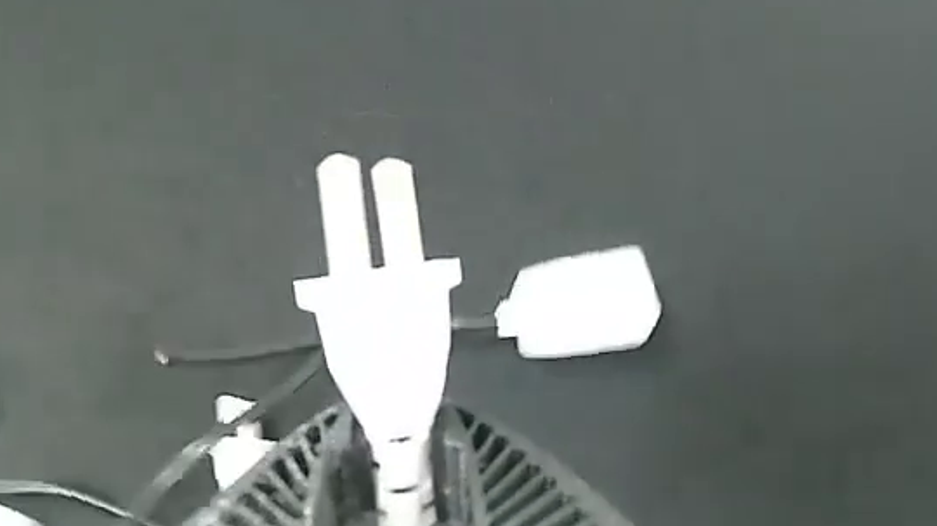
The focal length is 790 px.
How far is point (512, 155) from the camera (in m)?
0.329
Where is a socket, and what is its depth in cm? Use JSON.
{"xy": [582, 304], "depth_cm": 28.5}
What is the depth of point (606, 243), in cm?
31.0
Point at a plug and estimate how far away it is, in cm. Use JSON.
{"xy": [377, 304], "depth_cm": 11.0}
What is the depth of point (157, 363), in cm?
29.2
